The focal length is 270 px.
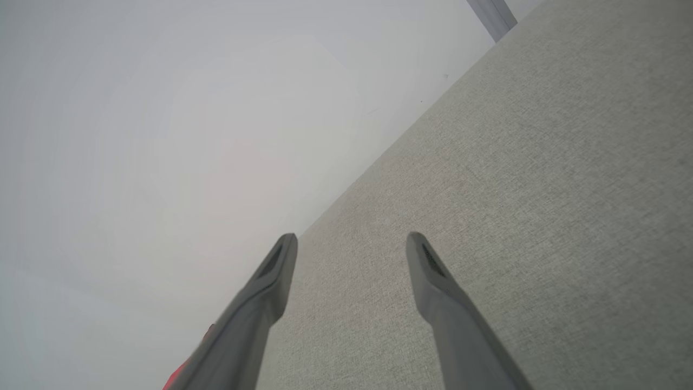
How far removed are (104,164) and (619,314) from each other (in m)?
0.904

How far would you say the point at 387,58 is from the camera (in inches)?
20.88

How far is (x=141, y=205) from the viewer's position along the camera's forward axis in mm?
701

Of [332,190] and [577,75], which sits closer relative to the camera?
[577,75]

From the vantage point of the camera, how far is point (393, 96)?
570 millimetres

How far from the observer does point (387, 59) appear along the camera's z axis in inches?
20.92

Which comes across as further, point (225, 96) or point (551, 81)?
point (225, 96)

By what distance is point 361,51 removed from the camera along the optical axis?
52.3 centimetres

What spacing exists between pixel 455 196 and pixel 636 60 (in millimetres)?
163

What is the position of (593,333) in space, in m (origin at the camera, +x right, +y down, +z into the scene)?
(0.127, 0.061, 0.133)

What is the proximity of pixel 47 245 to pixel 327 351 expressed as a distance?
101.0cm

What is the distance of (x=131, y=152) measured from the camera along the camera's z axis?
2.034ft

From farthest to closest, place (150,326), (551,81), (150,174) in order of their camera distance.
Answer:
(150,326) > (150,174) > (551,81)

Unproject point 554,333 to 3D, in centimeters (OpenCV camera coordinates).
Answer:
(11.5, 6.6, 14.5)

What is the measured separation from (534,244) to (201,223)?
77.3 cm

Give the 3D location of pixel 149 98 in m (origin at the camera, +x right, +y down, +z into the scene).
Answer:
(-0.420, -0.248, 0.558)

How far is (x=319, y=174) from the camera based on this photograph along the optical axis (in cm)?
66.5

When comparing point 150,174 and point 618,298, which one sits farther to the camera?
point 150,174

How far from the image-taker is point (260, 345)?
74 mm

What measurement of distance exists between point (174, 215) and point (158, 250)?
15.4cm

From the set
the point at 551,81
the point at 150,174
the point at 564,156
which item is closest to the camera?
the point at 564,156

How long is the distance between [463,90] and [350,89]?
10.71 inches

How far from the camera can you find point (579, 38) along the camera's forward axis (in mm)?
241
